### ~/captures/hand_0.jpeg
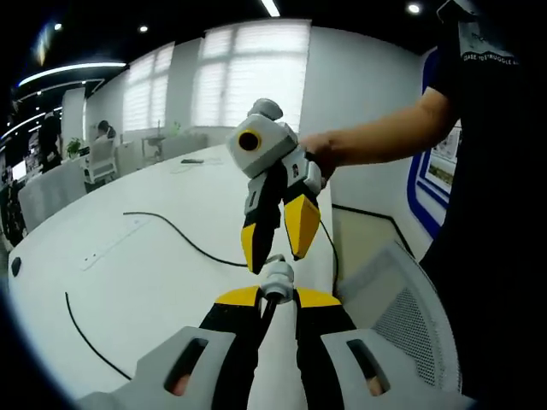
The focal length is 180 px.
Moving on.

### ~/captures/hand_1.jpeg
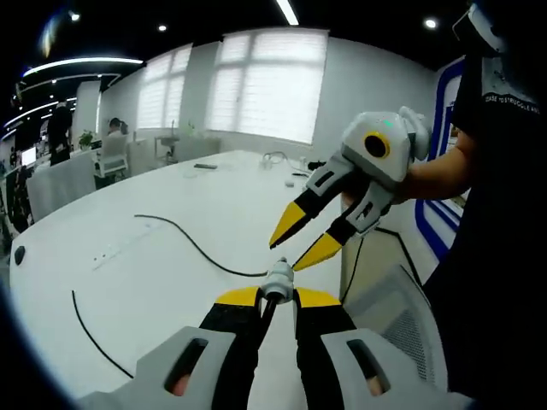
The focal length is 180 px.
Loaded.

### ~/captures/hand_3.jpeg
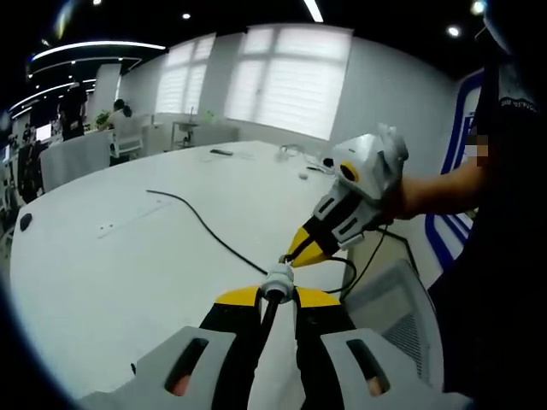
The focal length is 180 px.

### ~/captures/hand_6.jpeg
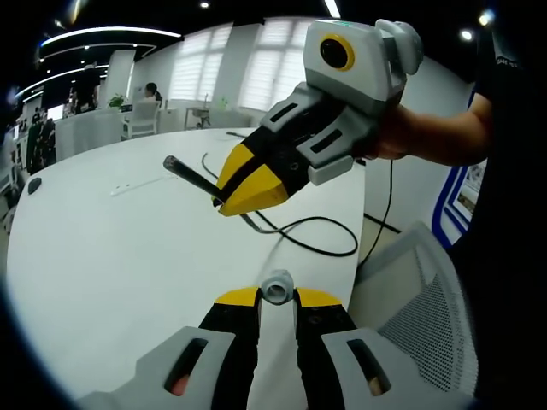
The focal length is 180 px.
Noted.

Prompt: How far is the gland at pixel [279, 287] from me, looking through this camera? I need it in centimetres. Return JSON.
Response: {"value_cm": 12}

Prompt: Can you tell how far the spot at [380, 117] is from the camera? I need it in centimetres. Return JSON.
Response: {"value_cm": 11}

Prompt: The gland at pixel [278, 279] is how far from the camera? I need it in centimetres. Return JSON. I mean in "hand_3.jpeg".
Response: {"value_cm": 11}

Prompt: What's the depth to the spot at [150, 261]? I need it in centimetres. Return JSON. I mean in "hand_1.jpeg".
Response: {"value_cm": 37}

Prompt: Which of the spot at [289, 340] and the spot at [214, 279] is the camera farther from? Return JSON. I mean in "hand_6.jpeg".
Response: {"value": "spot at [214, 279]"}

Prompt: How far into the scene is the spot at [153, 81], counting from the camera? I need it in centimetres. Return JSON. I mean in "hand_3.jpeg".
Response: {"value_cm": 320}

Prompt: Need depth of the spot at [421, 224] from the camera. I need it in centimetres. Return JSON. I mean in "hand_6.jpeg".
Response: {"value_cm": 26}

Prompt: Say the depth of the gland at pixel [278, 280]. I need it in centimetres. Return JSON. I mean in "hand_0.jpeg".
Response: {"value_cm": 11}

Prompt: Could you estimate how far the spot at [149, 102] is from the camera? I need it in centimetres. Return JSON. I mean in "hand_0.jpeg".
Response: {"value_cm": 263}

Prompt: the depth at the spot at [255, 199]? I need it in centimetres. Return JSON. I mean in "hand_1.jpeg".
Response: {"value_cm": 83}

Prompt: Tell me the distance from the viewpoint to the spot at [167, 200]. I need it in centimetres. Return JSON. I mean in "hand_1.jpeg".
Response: {"value_cm": 68}

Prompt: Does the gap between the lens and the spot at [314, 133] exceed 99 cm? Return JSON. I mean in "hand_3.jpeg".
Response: {"value": true}

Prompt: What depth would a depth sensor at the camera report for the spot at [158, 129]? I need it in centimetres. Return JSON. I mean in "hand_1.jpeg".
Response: {"value_cm": 310}

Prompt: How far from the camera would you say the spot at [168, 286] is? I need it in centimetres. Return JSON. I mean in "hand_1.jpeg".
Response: {"value_cm": 32}

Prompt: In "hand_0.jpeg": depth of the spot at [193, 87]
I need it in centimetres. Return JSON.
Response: {"value_cm": 232}

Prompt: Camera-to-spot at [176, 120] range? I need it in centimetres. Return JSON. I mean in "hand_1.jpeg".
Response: {"value_cm": 289}

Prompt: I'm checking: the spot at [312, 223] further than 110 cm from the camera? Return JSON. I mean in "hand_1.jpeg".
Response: {"value": false}

